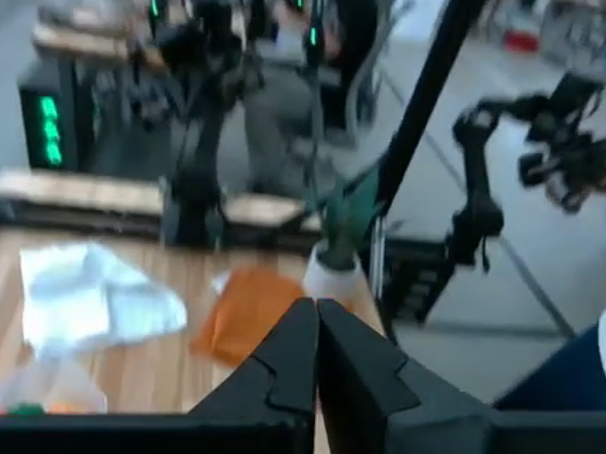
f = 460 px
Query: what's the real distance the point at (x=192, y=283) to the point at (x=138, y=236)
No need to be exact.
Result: 16 cm
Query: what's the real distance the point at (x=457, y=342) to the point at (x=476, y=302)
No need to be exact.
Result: 35 cm
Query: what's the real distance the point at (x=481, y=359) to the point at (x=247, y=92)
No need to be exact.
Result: 191 cm
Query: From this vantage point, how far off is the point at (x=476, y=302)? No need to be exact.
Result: 246 cm
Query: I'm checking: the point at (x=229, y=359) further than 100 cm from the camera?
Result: No
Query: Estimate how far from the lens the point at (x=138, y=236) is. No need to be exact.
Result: 90 cm
